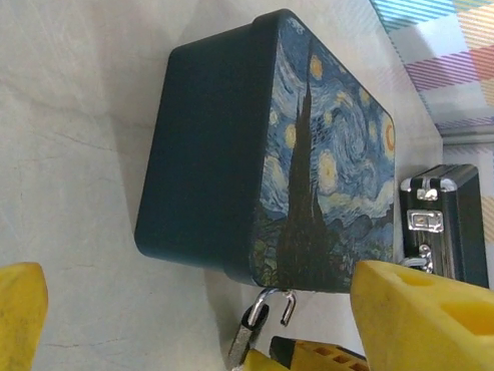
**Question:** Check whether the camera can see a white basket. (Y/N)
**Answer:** N.

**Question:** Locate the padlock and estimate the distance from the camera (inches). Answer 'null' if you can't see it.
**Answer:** column 249, row 334, 9.4 inches

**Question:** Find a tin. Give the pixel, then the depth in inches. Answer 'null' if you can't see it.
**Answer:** column 210, row 153, 7.2 inches

